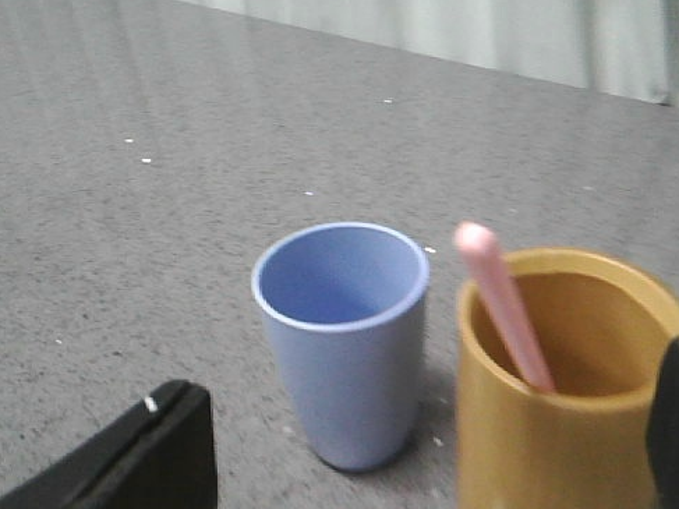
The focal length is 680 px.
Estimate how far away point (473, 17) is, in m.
0.79
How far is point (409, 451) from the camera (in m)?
0.35
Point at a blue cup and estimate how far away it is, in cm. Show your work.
Position in the image: (339, 287)
Edges: (322, 225), (398, 452)
Size in the image = sqrt((398 - 322)^2 + (452 - 225)^2) = 239 px
True size ≈ 11.9 cm
Depth = focal length * true size / size in the image = 680 * 11.9 / 239 = 33.9 cm
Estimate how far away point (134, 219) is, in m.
0.55
